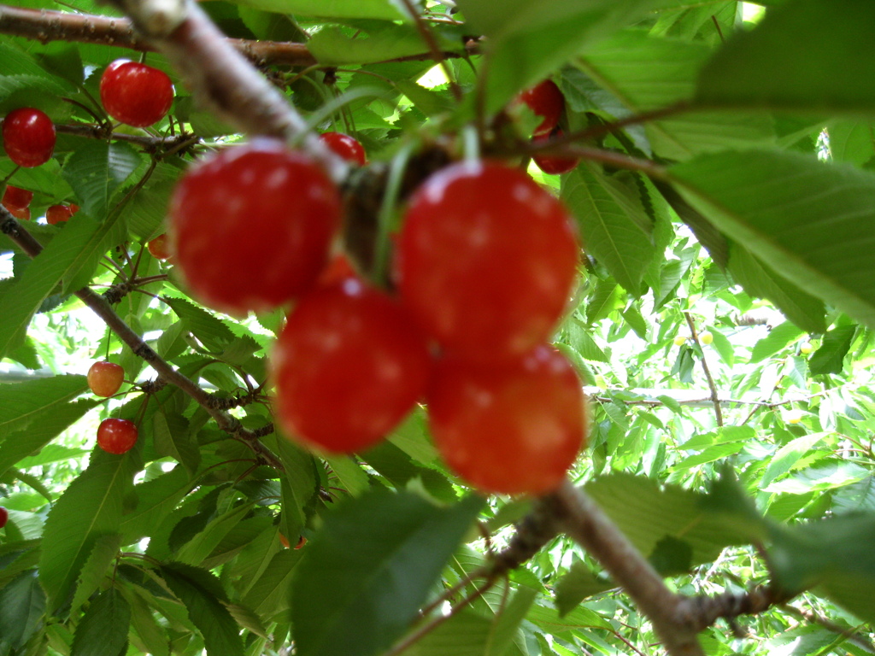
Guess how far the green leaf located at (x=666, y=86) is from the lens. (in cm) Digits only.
19.2

